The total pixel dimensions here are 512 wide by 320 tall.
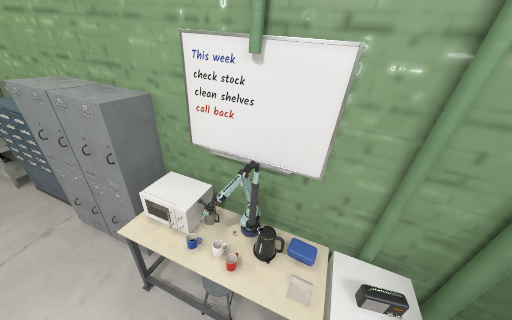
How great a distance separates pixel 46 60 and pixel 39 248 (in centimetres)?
213.1

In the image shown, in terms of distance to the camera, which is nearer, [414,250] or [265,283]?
[265,283]

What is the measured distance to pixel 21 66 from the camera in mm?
2295

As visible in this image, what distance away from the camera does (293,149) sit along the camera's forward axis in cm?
144.0

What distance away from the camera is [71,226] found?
255.1 centimetres

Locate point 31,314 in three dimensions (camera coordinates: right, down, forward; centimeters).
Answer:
(-202.5, 139.3, 174.5)

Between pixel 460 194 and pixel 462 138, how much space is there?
368mm

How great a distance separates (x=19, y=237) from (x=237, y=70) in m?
3.336

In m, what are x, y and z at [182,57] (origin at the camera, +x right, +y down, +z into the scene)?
(-0.546, -0.762, 1.437)

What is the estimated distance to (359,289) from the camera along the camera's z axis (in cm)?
123.3

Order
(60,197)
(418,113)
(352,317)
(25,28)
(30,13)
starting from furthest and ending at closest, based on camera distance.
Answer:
(60,197) > (25,28) > (30,13) > (352,317) > (418,113)

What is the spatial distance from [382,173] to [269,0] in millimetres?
1267

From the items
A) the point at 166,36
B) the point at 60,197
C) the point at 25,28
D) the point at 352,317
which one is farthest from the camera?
the point at 60,197

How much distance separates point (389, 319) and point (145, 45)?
2.567 meters

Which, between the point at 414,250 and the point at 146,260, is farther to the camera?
the point at 146,260

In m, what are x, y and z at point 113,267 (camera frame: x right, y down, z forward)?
(-1.583, 1.194, 2.149)

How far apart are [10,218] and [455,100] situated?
4.668m

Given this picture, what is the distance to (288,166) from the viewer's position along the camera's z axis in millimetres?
1522

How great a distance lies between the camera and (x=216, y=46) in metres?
1.311

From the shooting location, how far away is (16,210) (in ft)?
8.857

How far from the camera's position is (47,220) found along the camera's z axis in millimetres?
2601

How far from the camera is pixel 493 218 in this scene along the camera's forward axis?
1.162 metres
